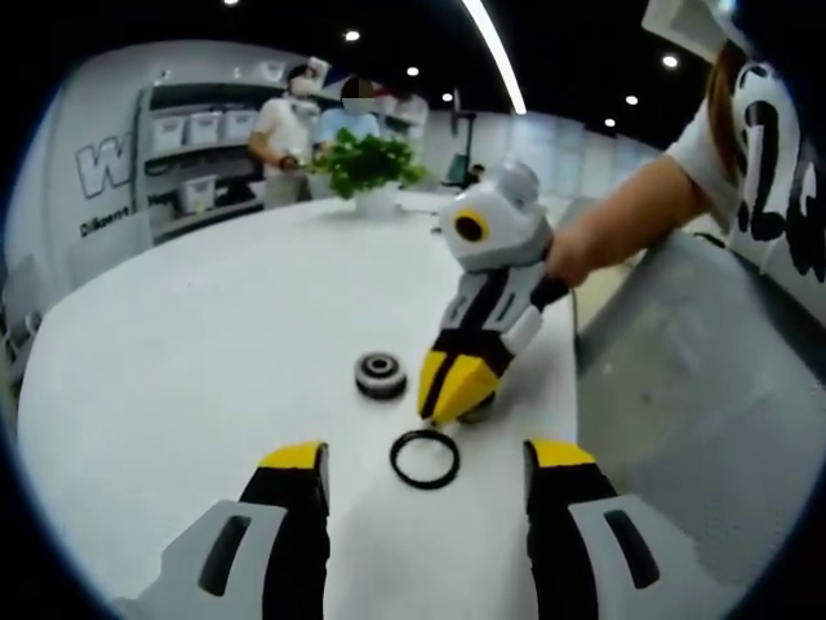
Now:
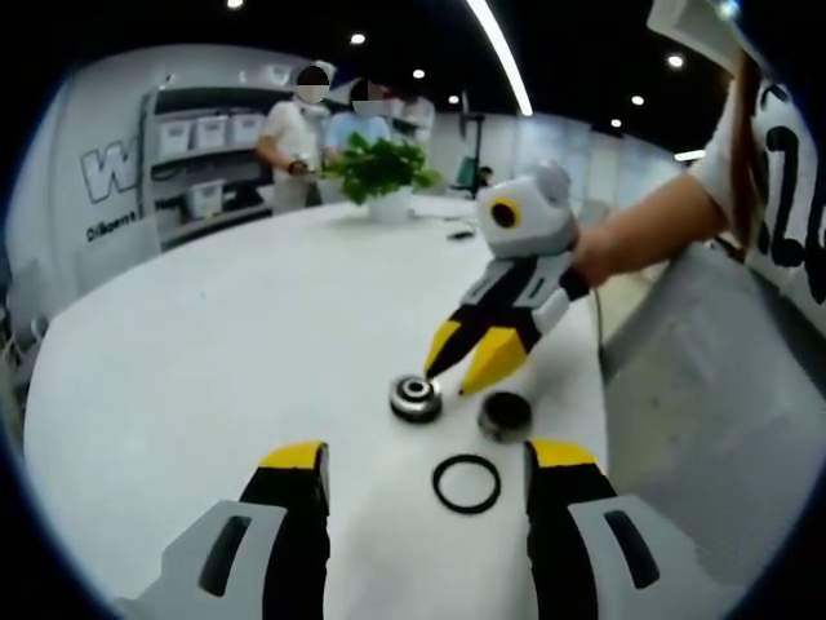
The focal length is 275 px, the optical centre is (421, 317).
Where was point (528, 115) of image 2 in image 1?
[521, 114]
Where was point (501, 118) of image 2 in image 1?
[494, 116]
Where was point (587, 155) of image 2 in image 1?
[581, 154]
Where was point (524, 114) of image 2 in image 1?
[518, 112]
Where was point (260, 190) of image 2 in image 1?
[252, 185]
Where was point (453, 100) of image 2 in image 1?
[447, 97]
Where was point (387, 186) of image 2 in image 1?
[374, 181]
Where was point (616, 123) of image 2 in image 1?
[610, 122]
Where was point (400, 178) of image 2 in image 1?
[387, 174]
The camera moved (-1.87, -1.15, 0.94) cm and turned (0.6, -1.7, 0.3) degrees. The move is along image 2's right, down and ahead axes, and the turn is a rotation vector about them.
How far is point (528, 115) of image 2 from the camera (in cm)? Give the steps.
In image 1: (521, 114)
Lens distortion: too large to triangulate
Estimated depth ≈ 392.8 cm
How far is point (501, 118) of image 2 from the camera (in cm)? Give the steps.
In image 1: (494, 116)
Lens distortion: too large to triangulate
Estimated depth ≈ 418.5 cm
